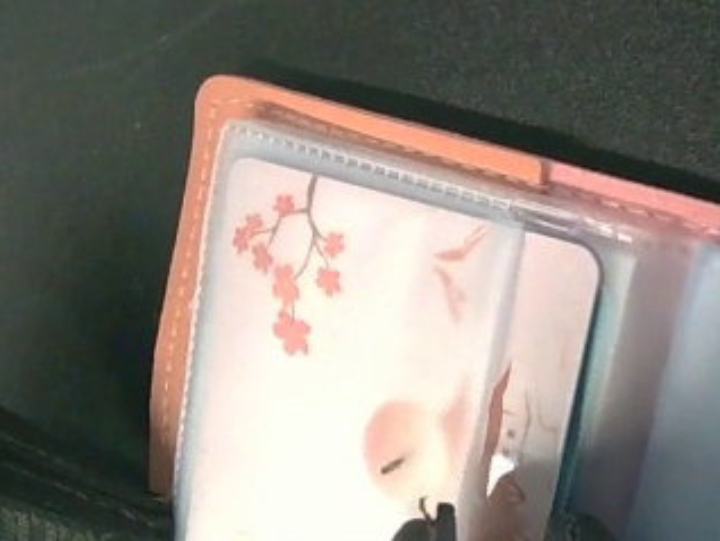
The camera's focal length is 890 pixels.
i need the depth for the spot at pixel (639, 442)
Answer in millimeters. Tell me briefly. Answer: 88 mm.
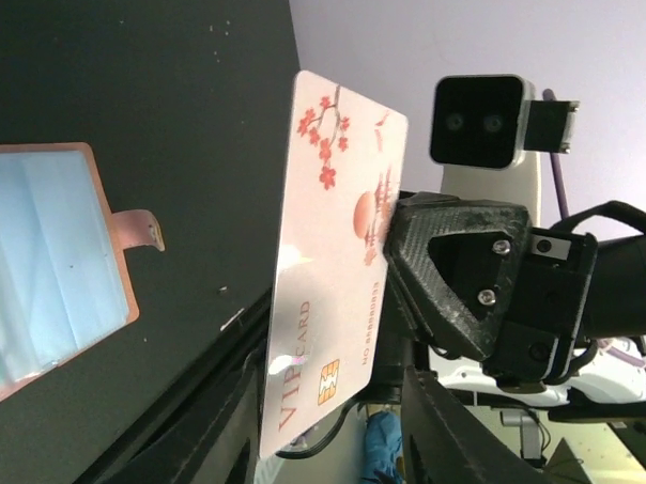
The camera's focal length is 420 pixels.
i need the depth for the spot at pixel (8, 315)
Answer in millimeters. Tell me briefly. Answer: 177 mm.
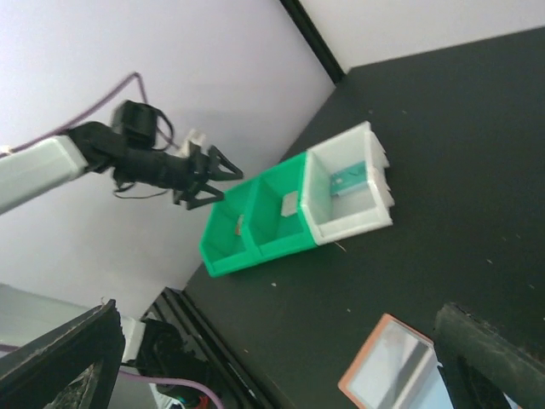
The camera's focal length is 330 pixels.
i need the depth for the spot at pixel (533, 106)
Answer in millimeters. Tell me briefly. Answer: 458 mm.
